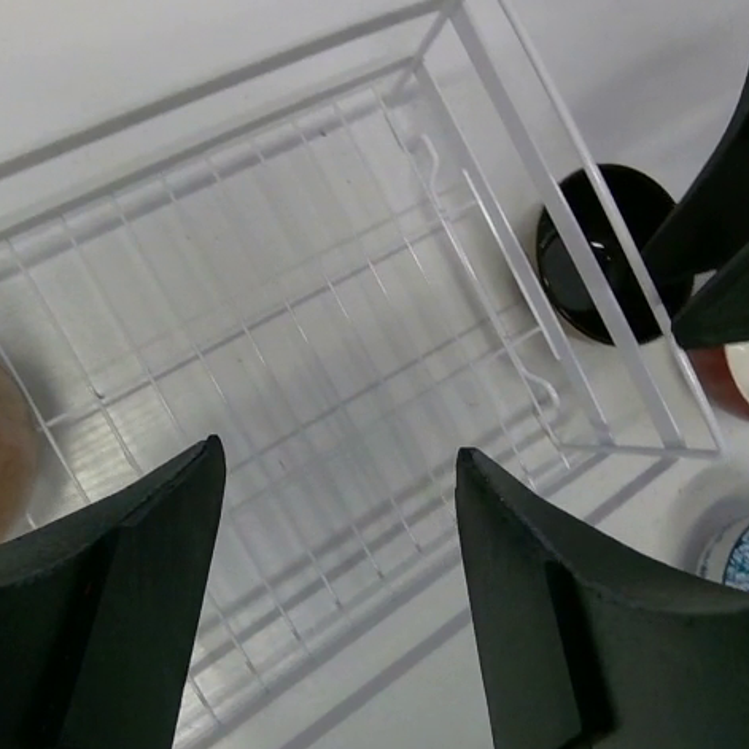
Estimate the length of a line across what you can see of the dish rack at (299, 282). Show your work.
Actual size ≈ 29.6 cm
Opposite edges: (155, 100), (429, 570)
Size in pixels = sqrt((429 - 155)^2 + (570 - 100)^2) = 544 px
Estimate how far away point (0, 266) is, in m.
0.33
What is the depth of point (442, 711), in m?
0.38
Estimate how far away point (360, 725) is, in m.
0.37
